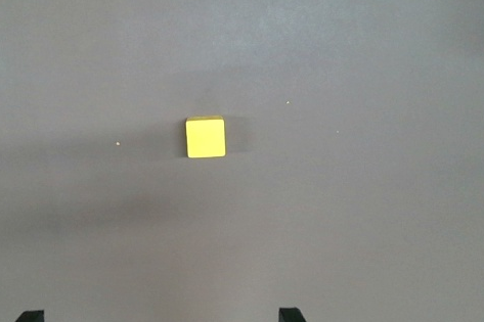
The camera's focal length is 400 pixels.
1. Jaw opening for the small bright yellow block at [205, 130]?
Approx. 5.0 centimeters.
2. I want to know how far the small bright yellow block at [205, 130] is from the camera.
Approx. 51.8 centimeters.
